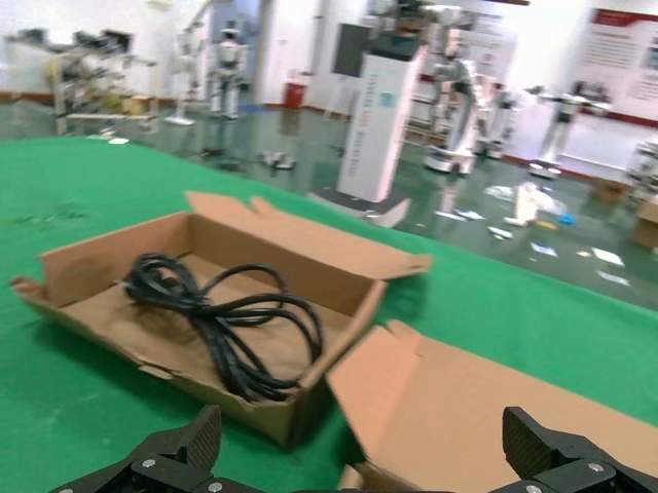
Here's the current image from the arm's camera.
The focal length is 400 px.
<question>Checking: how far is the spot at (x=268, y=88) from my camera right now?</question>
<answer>I'd say 20.2 ft.</answer>
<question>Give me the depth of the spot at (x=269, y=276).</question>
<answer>Close to 1.5 ft.</answer>
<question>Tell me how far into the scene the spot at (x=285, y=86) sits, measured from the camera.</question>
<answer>It's 20.7 ft away.</answer>
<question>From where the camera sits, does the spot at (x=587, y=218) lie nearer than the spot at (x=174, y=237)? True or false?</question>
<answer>False.</answer>
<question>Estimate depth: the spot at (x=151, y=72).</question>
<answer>Maybe 15.2 ft.</answer>
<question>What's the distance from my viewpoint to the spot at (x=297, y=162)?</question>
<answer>Looks like 14.5 ft.</answer>
